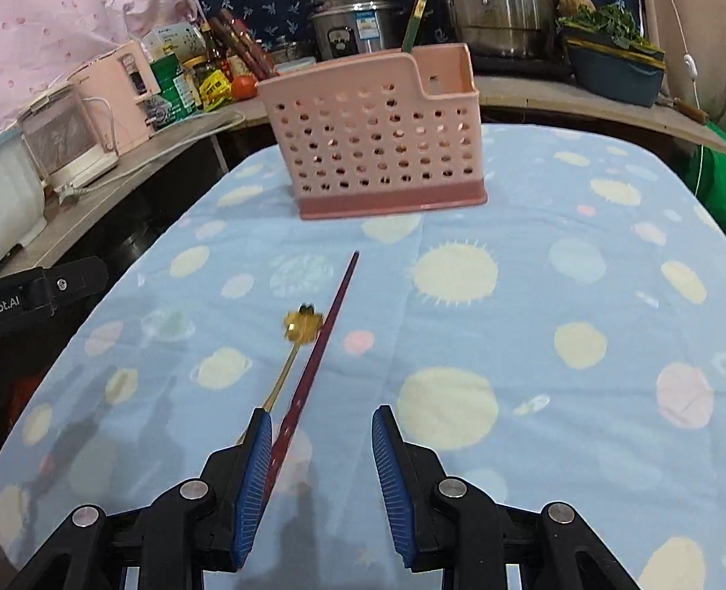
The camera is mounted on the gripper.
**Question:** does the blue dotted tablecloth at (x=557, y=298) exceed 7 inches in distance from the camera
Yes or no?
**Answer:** Yes

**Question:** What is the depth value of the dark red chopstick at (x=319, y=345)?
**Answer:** 9.1 inches

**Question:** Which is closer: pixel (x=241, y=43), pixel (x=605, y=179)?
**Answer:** Pixel (x=241, y=43)

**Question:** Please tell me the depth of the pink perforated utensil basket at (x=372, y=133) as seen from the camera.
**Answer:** 11.4 inches

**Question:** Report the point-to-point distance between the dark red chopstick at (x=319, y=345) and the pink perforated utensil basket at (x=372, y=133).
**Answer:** 7.1 inches

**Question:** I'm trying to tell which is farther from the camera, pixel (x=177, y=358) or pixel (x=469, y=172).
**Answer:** Pixel (x=469, y=172)

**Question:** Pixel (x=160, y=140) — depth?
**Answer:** 23.9 inches

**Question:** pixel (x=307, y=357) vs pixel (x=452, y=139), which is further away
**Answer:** Pixel (x=452, y=139)

